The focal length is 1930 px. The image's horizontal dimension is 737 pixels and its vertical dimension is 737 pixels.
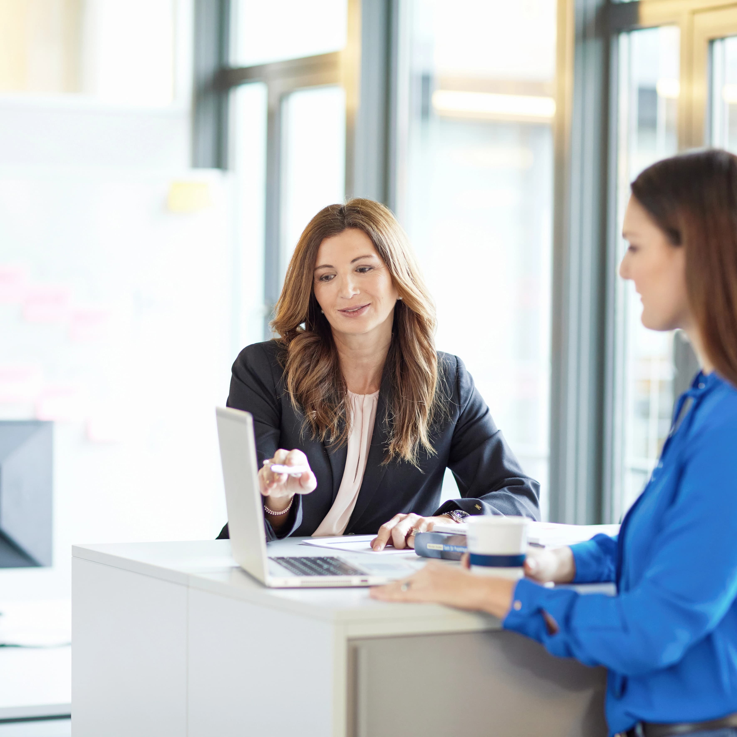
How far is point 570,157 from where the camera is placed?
21.3 ft

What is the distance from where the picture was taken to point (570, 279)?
655 centimetres

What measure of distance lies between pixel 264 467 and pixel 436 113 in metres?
4.50

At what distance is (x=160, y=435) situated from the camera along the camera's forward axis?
743cm

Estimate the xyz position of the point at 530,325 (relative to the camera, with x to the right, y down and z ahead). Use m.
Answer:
(0.61, -0.16, 7.29)

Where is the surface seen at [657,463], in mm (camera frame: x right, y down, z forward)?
(389, 128, 2600)

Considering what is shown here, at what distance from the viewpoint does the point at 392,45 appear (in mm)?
7773

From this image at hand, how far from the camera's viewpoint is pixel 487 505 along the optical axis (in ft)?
12.6

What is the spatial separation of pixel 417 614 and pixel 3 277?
4.85 m

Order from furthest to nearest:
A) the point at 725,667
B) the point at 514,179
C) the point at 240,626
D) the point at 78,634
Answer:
the point at 514,179, the point at 78,634, the point at 240,626, the point at 725,667

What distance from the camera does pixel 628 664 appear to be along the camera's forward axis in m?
2.28

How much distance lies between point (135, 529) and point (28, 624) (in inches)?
71.4

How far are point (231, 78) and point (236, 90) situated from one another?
7 centimetres

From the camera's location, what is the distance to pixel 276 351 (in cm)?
431

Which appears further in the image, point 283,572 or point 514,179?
point 514,179

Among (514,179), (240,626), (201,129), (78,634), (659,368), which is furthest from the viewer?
(201,129)

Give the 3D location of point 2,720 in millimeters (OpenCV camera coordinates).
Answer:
(-739, 711, 3895)

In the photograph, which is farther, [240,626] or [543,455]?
[543,455]

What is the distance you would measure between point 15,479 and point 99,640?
3.61 m

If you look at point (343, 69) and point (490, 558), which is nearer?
point (490, 558)

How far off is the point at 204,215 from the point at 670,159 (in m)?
5.27

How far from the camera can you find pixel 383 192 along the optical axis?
26.0 ft

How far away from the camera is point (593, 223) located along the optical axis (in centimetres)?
658
